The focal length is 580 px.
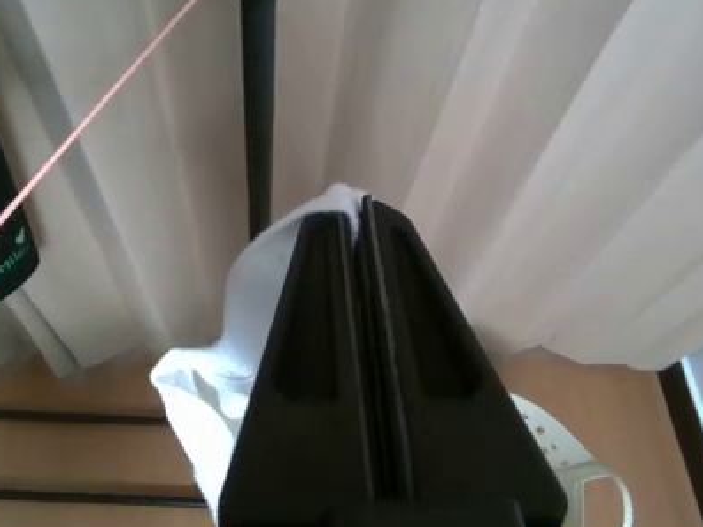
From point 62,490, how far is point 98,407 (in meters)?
0.174

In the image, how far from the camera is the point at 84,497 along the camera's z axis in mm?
1112

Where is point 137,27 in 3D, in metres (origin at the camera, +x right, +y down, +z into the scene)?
(-0.212, -0.234, 0.539)

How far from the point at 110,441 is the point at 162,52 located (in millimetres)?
899

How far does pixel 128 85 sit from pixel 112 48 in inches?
2.07

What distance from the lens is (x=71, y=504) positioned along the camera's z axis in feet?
3.621

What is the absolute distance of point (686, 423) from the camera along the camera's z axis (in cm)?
126.6

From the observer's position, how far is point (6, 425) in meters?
1.149

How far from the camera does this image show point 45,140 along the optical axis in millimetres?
665

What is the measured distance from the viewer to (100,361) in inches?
49.23

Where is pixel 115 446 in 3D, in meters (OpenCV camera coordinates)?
(-0.494, 0.384, 1.168)

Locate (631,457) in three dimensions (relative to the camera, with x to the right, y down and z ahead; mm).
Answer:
(640, 445, 1359)

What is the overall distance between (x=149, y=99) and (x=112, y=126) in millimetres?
65

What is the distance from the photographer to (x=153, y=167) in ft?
2.401

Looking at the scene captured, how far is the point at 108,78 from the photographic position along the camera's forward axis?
593 millimetres

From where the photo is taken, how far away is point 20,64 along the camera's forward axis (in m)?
0.554
